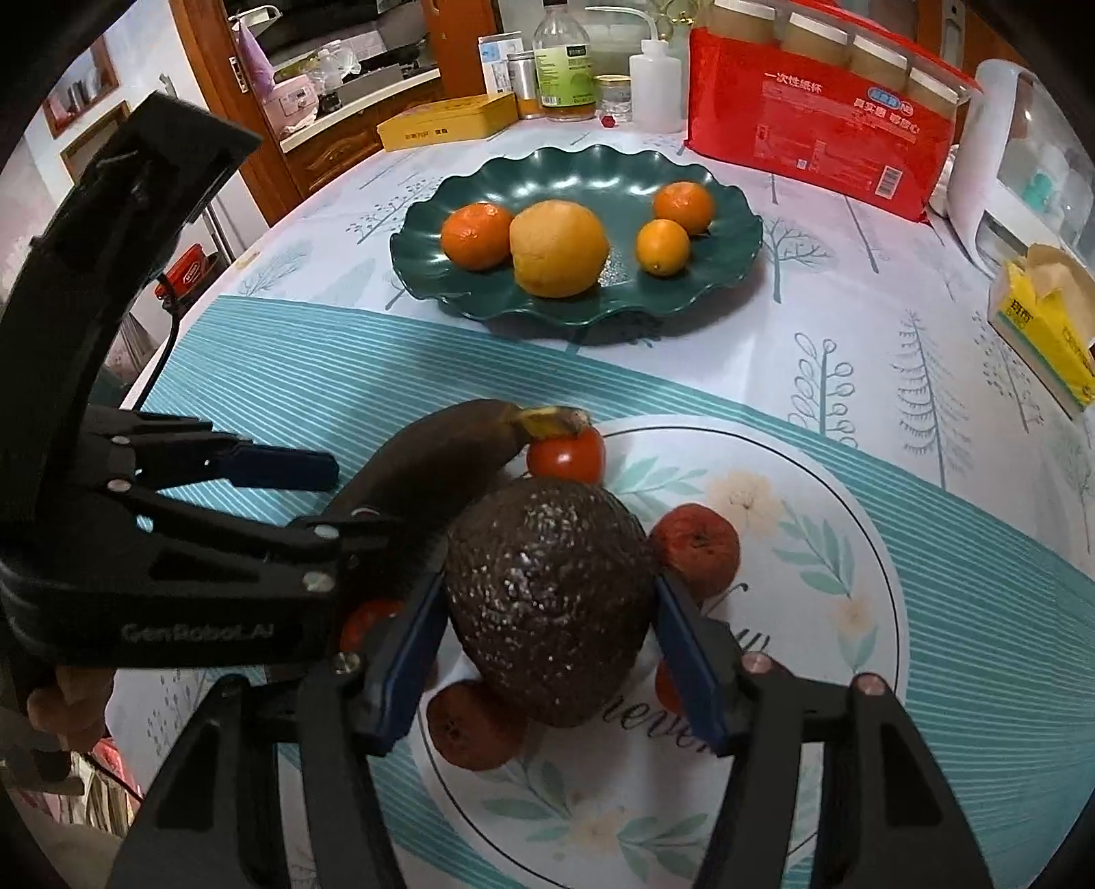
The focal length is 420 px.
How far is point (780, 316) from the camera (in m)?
0.199
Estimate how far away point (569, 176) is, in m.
0.282
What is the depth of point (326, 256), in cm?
29.2
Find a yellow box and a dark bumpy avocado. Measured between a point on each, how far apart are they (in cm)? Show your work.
Yellow box: at (477, 115), depth ≈ 37.1 cm
Dark bumpy avocado: at (549, 566), depth ≈ 9.9 cm
Difference across the image ≈ 46.8 cm
Depth difference = 37.1 − 9.9 = 27.2 cm
Distance = √(difference across the image² + depth difference²) = √(46.8² + 27.2²) = 54.1 cm
